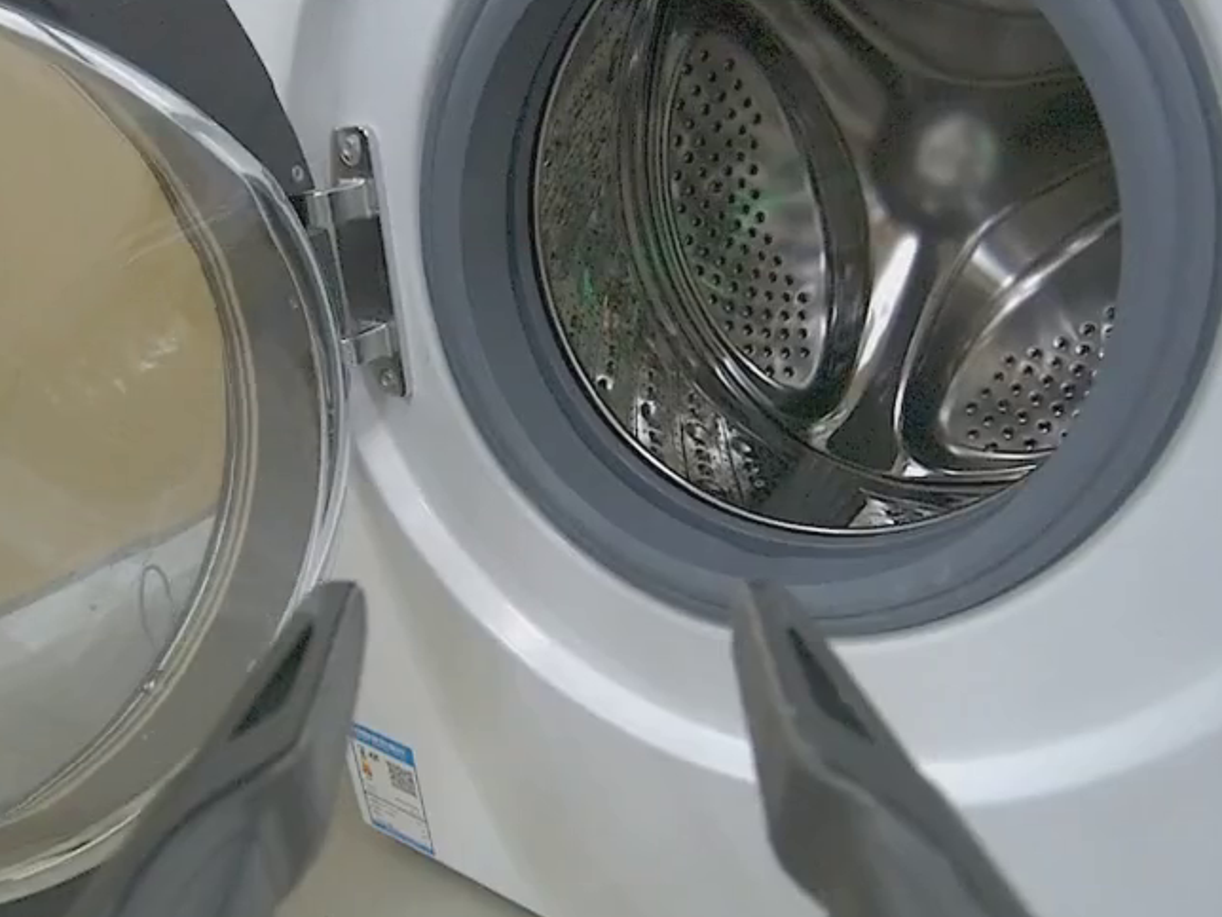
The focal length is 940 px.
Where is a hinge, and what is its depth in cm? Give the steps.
Pixel: (346, 207)
Edges: (332, 148), (365, 373)
Size in the image = sqrt((365 - 332)**2 + (373 - 148)**2) = 227 px
Actual size ~ 11.5 cm
Depth = focal length * actual size / size in the image = 940 * 11.5 / 227 = 47.6 cm
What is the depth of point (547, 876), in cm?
63.3
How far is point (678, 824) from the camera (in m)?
0.528
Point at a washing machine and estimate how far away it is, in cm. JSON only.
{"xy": [522, 350], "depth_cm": 51.1}
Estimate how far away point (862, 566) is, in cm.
41.2
